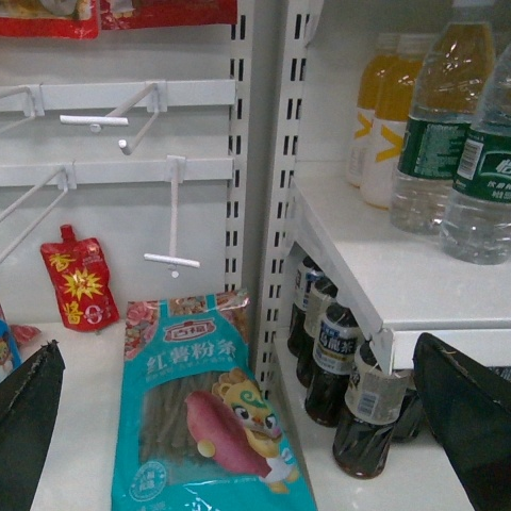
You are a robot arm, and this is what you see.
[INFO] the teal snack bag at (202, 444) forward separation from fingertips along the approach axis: 8.6 in
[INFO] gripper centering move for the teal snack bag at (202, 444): 0.1 in left, 12.7 in down
